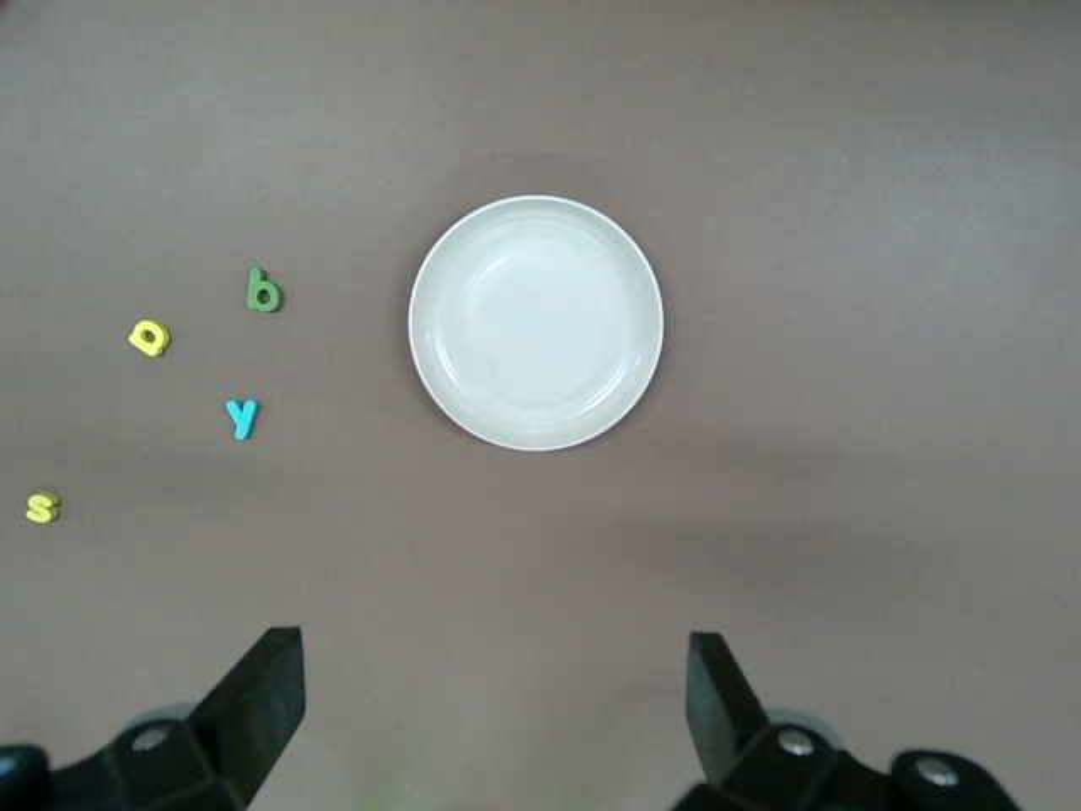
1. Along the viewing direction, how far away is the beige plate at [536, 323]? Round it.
Around 53 cm.
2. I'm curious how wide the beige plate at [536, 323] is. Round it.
Probably around 20 cm.
